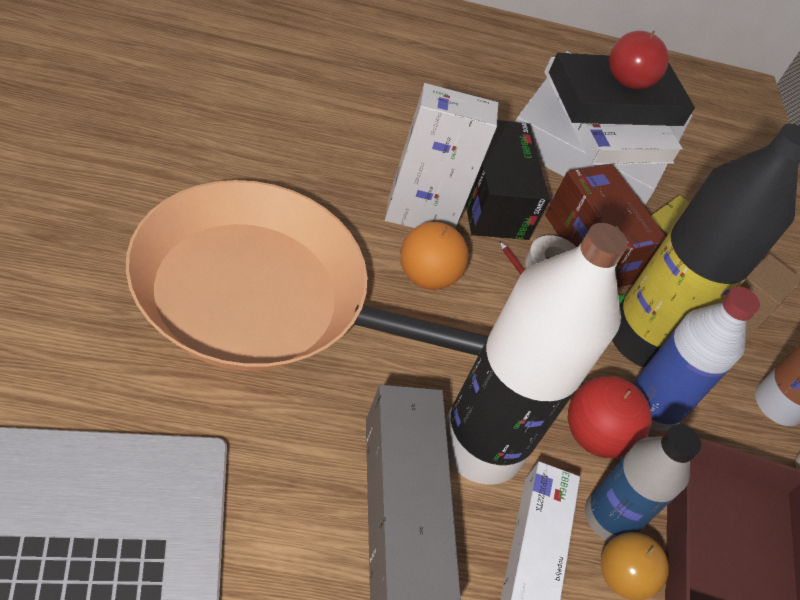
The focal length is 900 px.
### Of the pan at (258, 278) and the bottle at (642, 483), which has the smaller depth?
the bottle

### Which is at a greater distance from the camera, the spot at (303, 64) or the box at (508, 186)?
the spot at (303, 64)

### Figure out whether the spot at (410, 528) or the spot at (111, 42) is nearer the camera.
the spot at (410, 528)

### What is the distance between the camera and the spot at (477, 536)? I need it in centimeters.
83.4cm

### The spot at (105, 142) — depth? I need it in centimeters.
102.8cm

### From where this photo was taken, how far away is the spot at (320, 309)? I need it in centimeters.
94.7cm

